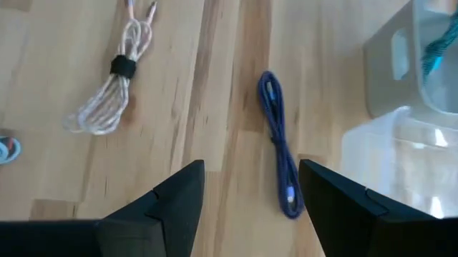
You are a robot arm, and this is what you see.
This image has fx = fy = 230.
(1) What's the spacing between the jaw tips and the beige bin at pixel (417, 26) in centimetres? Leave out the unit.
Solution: 25.2
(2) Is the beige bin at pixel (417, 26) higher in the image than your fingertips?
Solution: yes
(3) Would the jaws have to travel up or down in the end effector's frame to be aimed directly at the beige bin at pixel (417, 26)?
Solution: up
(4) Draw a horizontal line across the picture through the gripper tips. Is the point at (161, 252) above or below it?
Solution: below
